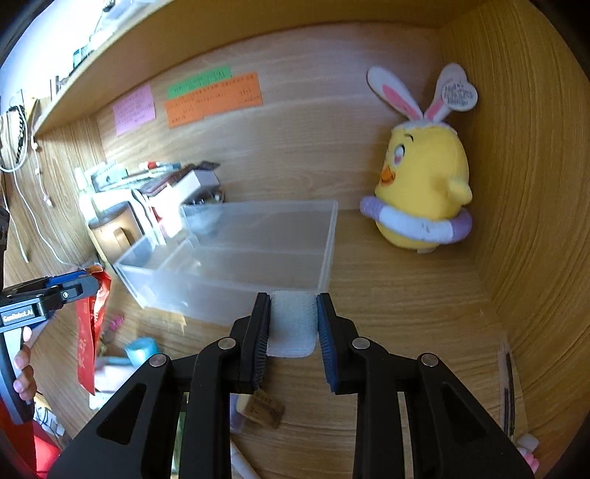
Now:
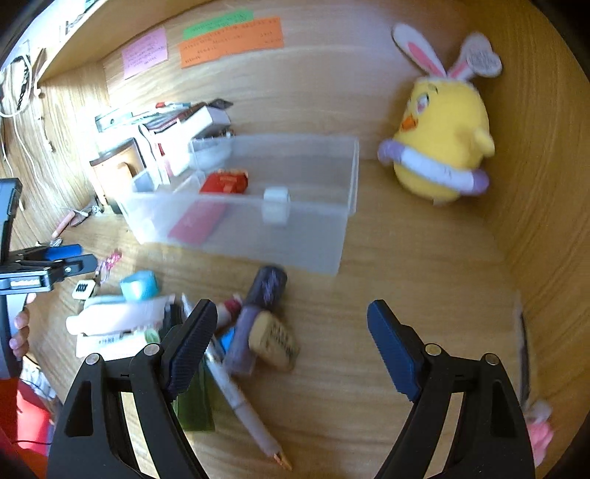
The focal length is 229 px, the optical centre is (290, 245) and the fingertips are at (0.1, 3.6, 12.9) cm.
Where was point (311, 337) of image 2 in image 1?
[296, 398]
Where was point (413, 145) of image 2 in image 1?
[391, 201]
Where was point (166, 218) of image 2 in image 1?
[163, 284]
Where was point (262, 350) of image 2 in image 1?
[248, 414]
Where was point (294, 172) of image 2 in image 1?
[278, 236]
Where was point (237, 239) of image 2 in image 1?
[226, 310]
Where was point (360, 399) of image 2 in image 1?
[339, 448]
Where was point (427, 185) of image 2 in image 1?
[407, 240]
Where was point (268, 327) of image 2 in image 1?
[252, 396]
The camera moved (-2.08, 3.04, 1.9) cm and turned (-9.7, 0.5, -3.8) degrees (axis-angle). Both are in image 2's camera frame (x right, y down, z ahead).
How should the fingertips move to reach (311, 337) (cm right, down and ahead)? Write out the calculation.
Same point in image 1: (296, 398)
Lens distortion: too large to triangulate
Estimated depth ≈ 15.9 cm
Right of the camera ≈ 1.5 cm
Down from the camera ≈ 6.9 cm
From the fingertips = (right, down, depth) - fingertips = (1.5, 6.9, 15.9) - (0.1, 3.6, 12.9) = (1.4, 3.3, 3.0) cm
Between the fingers? no
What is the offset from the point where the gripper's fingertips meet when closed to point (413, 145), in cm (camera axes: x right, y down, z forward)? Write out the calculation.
Same point in image 1: (391, 201)
Lens distortion: too large to triangulate
Estimated depth ≈ 22.2 cm
Right of the camera ≈ 14.4 cm
Down from the camera ≈ -11.7 cm
From the fingertips = (right, down, depth) - fingertips = (14.4, -11.7, 22.2) - (0.1, 3.6, 12.9) = (14.3, -15.3, 9.3) cm
Between the fingers? no
